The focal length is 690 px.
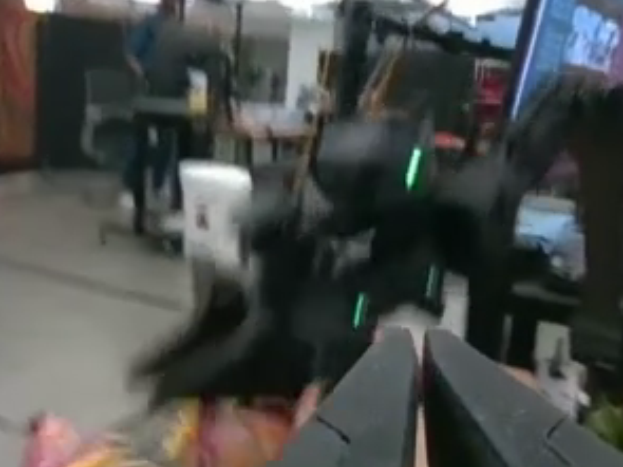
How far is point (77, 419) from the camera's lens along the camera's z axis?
2.45 meters

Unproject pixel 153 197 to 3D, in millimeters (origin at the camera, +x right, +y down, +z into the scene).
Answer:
(-1080, -246, 4799)

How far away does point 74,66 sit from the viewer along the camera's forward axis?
569.9 cm

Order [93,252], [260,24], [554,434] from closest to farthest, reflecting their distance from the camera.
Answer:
[554,434], [93,252], [260,24]

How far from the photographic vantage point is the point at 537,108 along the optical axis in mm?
575

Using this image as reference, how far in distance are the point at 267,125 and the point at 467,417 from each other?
4.79 metres

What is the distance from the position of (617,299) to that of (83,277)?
3.57 meters

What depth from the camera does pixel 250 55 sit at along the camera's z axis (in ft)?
17.35

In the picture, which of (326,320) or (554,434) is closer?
(554,434)

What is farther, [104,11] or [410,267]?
[104,11]

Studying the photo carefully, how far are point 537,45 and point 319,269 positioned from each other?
0.73m

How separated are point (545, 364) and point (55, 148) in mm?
5484

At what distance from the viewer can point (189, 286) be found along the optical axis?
387.6 cm

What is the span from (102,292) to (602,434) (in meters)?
3.38

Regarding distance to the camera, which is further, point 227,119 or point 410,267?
point 227,119

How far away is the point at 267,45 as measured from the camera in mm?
5280

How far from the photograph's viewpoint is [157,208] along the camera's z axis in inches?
189.39

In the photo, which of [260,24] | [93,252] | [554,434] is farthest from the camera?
[260,24]

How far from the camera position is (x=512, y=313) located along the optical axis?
3.857 feet

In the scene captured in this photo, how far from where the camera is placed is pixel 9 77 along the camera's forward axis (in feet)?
17.99

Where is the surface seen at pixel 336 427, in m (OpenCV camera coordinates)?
(0.003, 0.021, 0.073)

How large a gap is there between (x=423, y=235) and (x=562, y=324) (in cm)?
75.8

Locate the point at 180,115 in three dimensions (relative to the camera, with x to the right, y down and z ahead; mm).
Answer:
(-836, -763, 4495)
